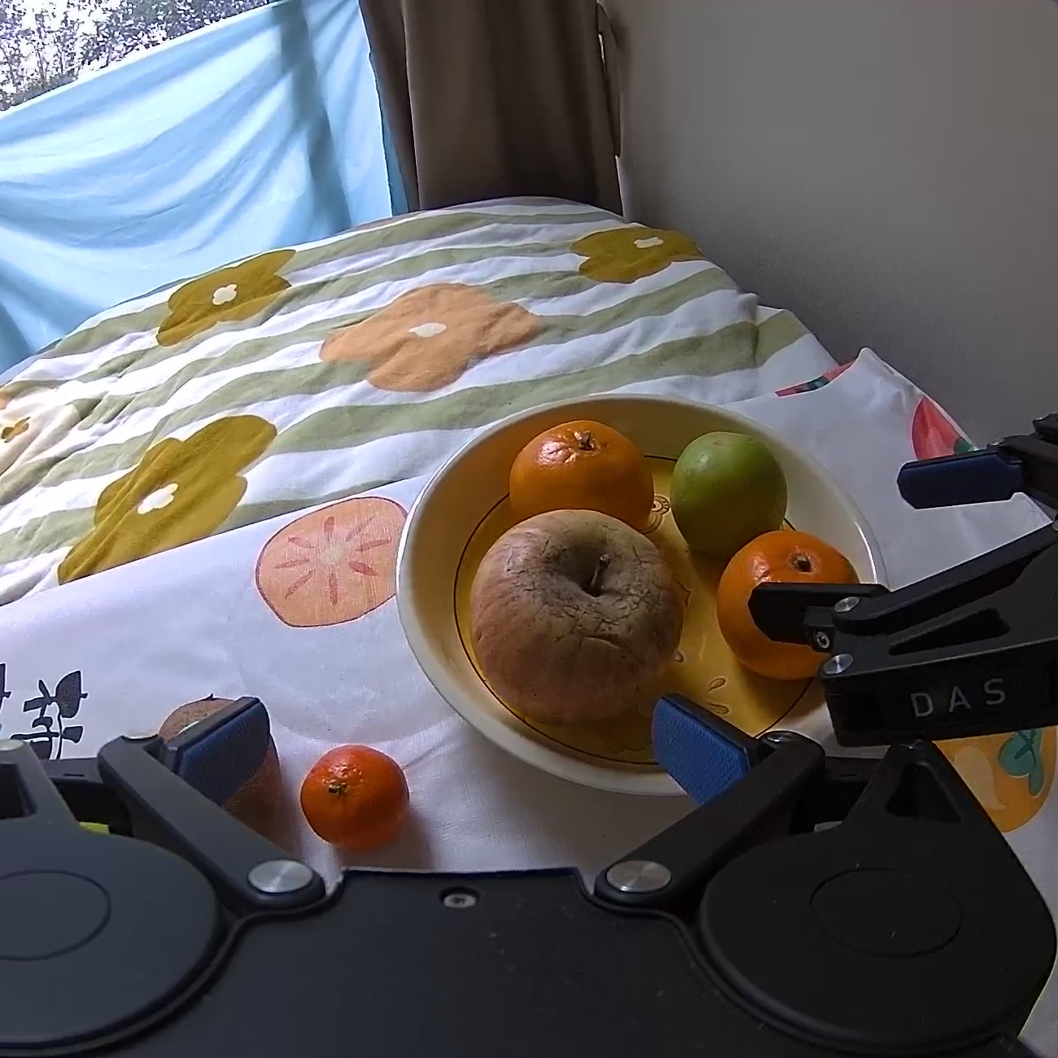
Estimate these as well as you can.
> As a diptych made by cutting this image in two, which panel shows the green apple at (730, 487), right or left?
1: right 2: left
1: right
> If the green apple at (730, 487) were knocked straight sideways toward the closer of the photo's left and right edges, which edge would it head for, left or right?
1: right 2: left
1: right
